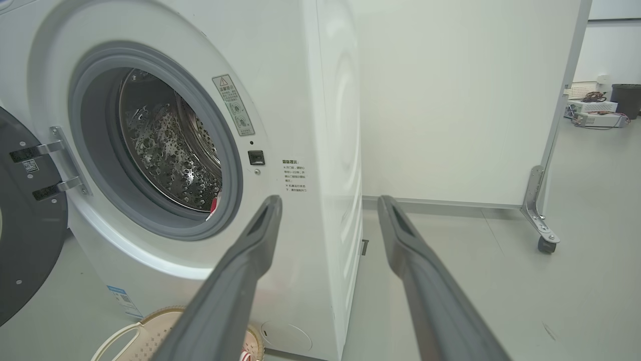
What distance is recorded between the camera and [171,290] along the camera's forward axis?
50.8 centimetres

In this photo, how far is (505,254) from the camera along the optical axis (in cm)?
73.6

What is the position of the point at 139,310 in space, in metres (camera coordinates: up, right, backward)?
(-0.279, -0.435, -0.594)

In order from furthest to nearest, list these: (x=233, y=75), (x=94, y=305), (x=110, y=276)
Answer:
(x=94, y=305) → (x=110, y=276) → (x=233, y=75)

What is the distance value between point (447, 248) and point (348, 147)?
543 millimetres

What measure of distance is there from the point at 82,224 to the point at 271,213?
1.971ft

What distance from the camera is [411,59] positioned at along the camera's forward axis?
74.3 centimetres

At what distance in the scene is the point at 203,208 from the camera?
52.0 cm

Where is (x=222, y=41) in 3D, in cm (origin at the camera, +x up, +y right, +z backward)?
(17.6, -10.7, -27.5)

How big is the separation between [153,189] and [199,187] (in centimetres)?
16.8

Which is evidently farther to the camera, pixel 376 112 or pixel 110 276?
pixel 376 112

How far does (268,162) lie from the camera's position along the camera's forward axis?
333 mm

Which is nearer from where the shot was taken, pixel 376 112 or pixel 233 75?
pixel 233 75

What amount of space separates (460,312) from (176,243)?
1.657 ft

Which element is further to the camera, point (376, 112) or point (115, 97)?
point (376, 112)

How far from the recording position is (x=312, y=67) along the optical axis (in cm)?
26.8

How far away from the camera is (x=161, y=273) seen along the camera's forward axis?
48.8 cm

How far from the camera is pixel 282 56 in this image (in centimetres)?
26.4

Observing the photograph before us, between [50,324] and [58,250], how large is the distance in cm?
43.6

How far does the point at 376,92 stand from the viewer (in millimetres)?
812

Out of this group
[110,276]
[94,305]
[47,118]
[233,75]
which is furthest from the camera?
[94,305]

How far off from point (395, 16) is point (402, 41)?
69mm

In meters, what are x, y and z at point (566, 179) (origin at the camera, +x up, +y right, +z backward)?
(0.087, 1.200, -1.119)
